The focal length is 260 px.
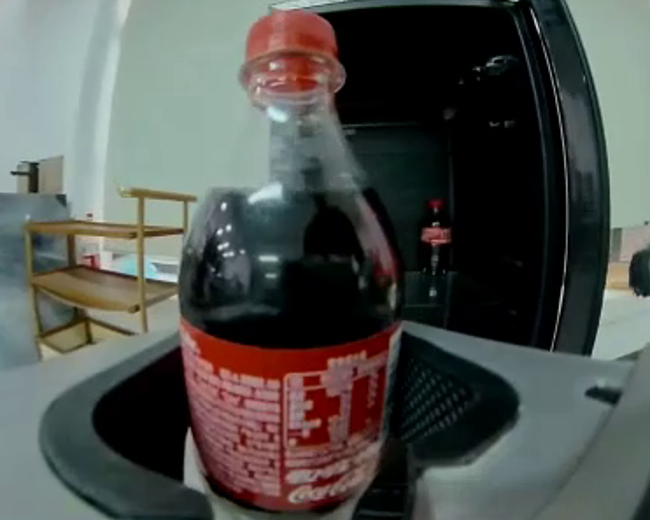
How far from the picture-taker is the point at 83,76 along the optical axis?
0.79m

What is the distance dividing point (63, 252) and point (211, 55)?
1.19m

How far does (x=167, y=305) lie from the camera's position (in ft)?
3.22

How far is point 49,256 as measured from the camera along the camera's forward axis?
828 millimetres

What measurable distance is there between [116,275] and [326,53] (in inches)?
50.25

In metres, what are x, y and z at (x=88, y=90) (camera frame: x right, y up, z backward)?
(-1.201, 0.817, -0.840)

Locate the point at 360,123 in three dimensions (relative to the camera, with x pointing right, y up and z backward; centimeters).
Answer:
(9.0, 31.6, -56.8)

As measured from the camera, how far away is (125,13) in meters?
0.86

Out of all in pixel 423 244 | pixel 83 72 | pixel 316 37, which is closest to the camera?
pixel 316 37

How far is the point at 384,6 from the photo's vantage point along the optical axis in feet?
0.84

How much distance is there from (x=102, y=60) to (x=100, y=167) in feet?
2.03

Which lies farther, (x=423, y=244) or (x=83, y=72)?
(x=83, y=72)

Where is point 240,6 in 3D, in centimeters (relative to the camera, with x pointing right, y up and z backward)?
(-37.2, 120.0, -85.5)

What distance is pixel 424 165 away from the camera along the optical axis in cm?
58.3

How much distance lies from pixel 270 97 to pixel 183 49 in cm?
145.6

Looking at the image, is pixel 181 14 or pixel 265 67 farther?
pixel 181 14

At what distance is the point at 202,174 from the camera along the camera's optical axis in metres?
1.04

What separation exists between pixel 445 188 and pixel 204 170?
0.96 meters

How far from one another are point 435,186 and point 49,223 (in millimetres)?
1410

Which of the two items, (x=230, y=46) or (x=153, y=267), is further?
(x=153, y=267)

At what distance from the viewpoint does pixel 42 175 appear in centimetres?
84.9

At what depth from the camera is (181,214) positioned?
107.3 centimetres

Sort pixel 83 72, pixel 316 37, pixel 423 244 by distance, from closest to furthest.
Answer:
1. pixel 316 37
2. pixel 423 244
3. pixel 83 72
